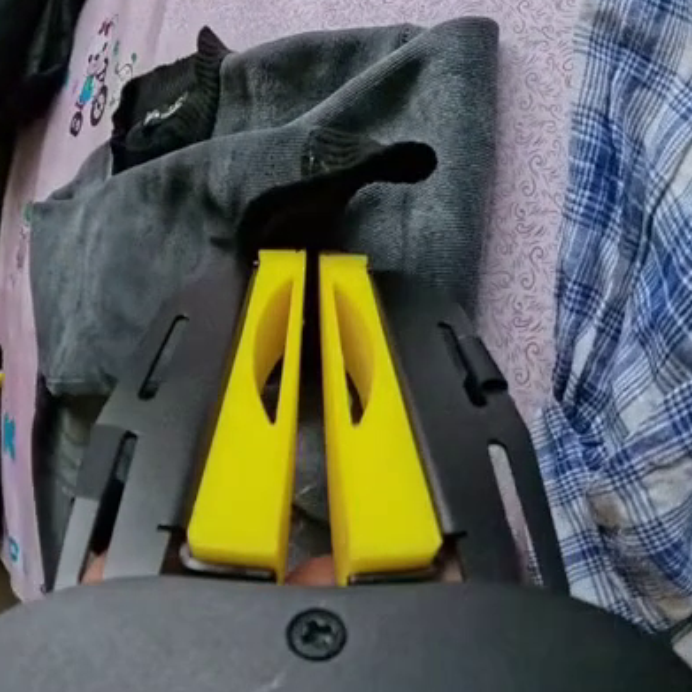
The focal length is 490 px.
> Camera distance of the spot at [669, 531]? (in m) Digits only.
0.138
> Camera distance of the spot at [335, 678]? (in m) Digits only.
0.048
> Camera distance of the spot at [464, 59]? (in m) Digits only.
0.192
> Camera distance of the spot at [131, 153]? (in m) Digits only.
0.407
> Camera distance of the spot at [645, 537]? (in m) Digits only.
0.144
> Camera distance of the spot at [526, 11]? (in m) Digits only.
0.200
